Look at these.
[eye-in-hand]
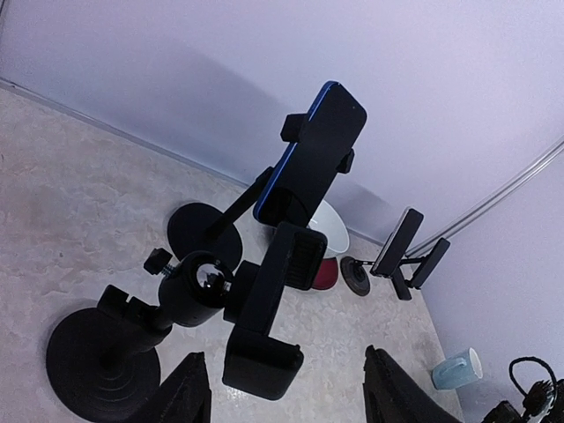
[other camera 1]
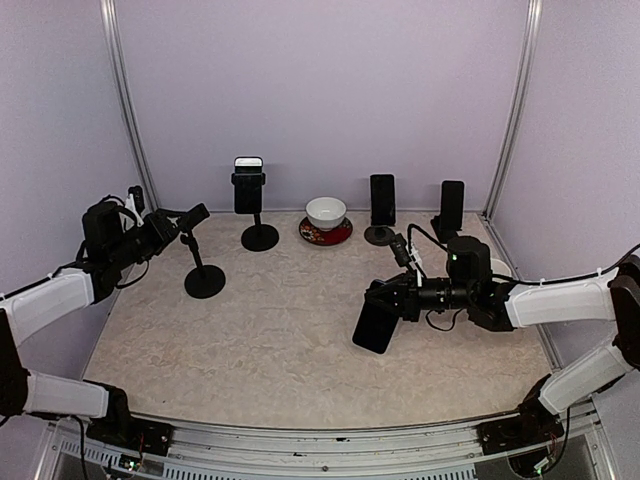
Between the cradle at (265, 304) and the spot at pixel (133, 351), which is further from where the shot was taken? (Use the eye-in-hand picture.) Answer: spot at pixel (133, 351)
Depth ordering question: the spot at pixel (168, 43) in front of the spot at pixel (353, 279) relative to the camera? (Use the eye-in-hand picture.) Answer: yes
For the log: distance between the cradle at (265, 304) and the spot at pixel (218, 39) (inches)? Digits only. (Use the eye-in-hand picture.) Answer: 14.8
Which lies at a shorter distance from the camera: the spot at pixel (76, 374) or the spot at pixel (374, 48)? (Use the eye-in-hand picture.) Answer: spot at pixel (76, 374)
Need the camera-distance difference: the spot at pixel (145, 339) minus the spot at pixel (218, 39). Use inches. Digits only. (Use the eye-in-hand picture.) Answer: -8.2
